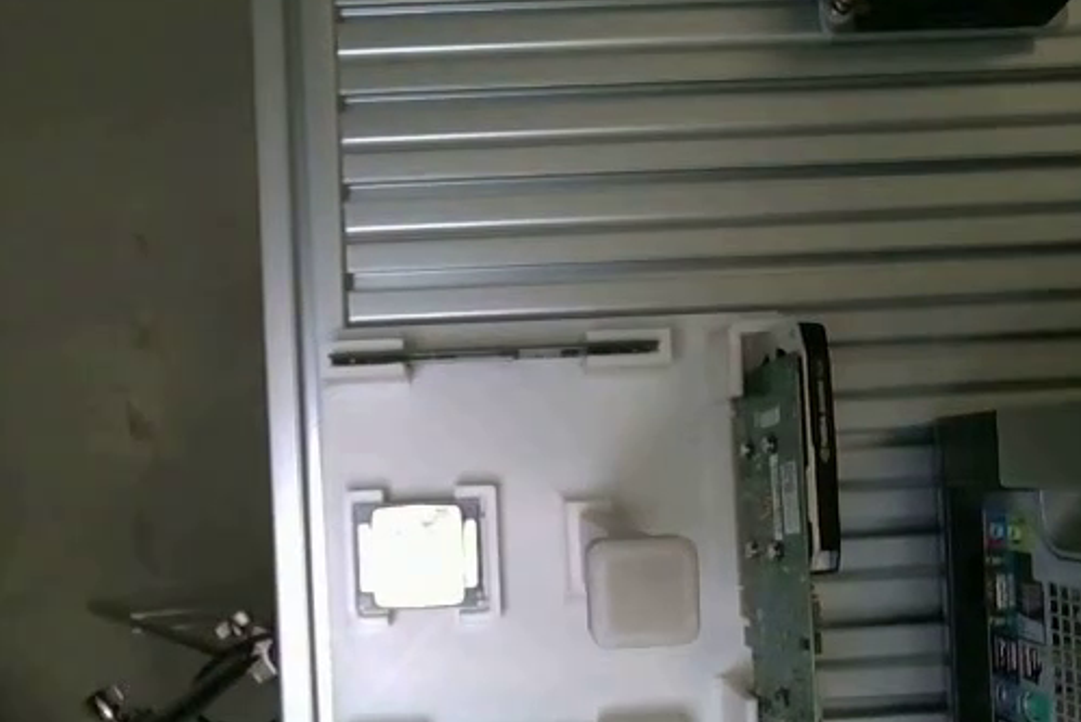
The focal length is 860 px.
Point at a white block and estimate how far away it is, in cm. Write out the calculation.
Location: (642, 586)
Opposite edges: (642, 536), (642, 647)
Apparent size = 647 − 536 = 111 px
Real size ≈ 2.9 cm
Distance = focal length × real size ÷ apparent size = 860 × 2.9 ÷ 111 = 22.5 cm
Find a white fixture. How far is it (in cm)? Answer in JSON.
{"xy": [534, 443], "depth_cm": 36.9}
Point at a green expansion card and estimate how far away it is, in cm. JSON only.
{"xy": [776, 549], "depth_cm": 31.7}
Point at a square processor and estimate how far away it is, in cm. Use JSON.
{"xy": [423, 558], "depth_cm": 35.5}
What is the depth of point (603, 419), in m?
0.370
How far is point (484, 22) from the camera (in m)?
0.380
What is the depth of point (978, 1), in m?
0.350
